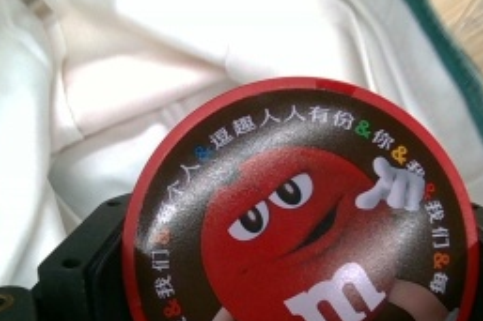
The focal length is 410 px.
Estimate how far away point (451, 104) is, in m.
0.151
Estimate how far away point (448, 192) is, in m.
0.075
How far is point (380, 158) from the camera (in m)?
0.075
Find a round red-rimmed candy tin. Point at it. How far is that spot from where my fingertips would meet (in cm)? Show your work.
Where the fingertips would meet: at (297, 227), depth ≈ 11.2 cm
Round red-rimmed candy tin: at (301, 231), depth ≈ 7.5 cm
Ahead = object depth - fingertip depth = 7.5 - 11.2 = -3.7 cm
Right of the fingertips ≈ -0.3 cm
Down from the fingertips ≈ 0.0 cm
Distance = √(ahead² + right² + down²) = √((-3.7)² + (-0.3)² + 0.0²) = 3.7 cm
